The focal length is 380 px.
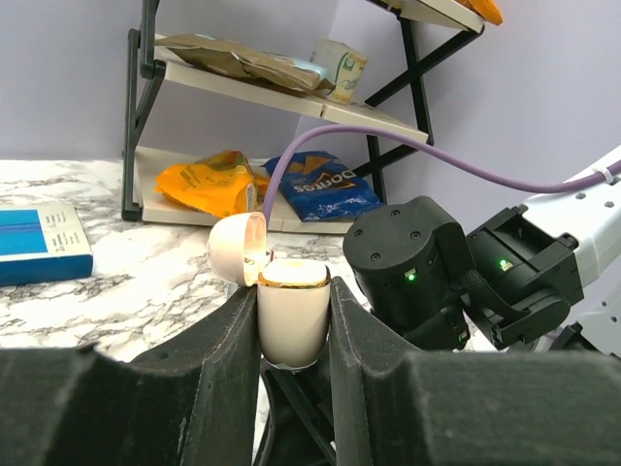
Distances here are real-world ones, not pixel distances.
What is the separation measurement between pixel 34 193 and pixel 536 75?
2.770ft

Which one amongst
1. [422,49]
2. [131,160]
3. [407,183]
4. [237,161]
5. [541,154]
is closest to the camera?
[131,160]

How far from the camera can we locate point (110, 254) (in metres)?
0.482

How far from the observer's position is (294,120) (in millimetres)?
983

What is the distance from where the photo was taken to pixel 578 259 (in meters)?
0.249

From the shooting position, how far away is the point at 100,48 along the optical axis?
60.7cm

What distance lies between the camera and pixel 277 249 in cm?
63.3

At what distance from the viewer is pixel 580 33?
0.629m

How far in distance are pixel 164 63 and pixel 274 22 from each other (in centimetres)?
43.1

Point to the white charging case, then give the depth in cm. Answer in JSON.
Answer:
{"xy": [291, 316], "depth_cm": 10.1}

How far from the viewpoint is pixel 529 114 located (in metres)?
0.694

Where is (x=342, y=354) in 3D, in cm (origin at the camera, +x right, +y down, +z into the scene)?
(0.6, 2.4, 7.6)

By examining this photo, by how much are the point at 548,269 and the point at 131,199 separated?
52.5 cm

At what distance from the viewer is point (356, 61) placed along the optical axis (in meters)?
0.687

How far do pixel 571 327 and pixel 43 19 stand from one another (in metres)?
0.802

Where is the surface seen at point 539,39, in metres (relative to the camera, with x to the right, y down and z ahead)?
(0.401, -0.351, 0.666)

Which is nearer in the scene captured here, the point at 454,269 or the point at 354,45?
the point at 454,269

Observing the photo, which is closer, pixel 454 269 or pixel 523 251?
pixel 454 269
